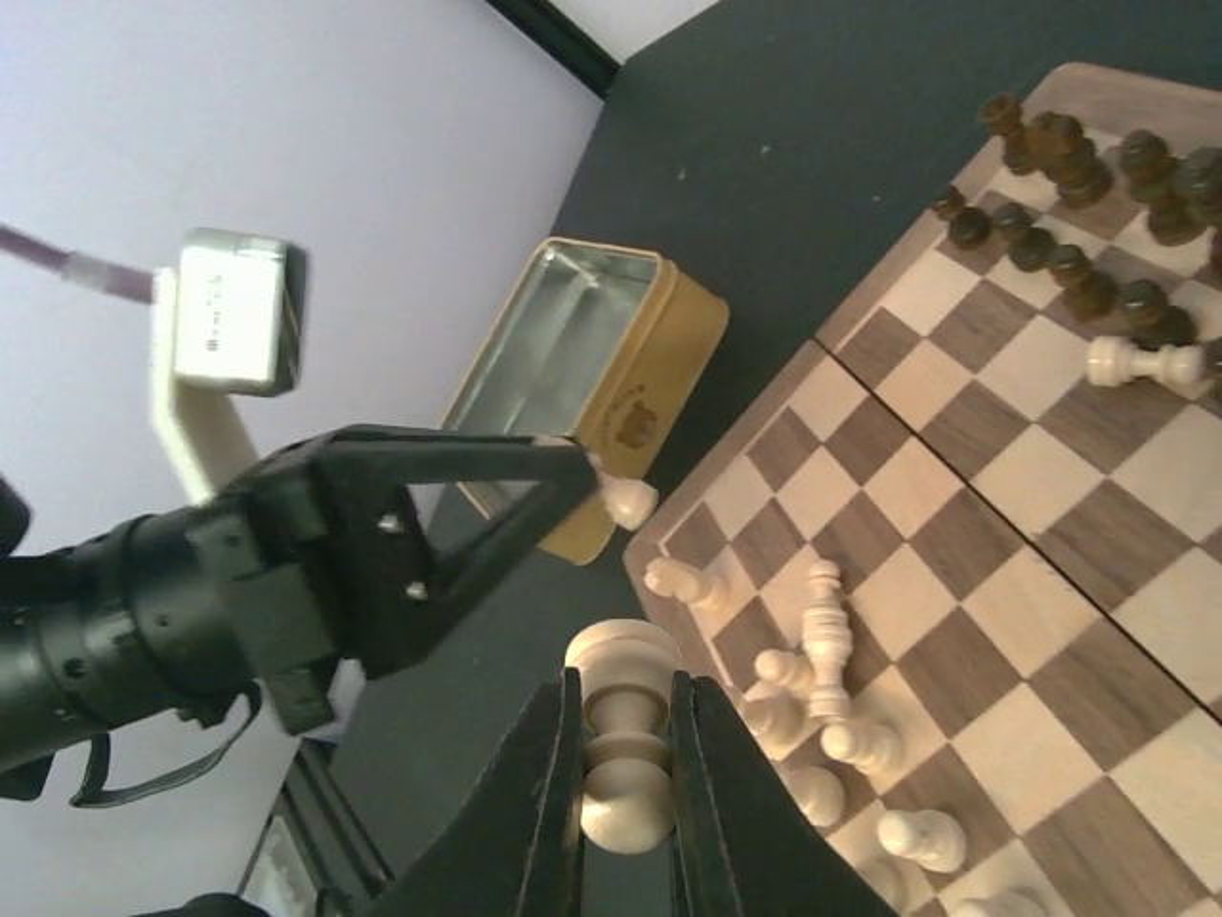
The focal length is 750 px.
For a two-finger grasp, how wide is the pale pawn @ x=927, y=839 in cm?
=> 1.5 centimetres
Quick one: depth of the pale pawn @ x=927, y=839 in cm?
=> 20.4 centimetres
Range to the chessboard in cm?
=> 23.6 centimetres
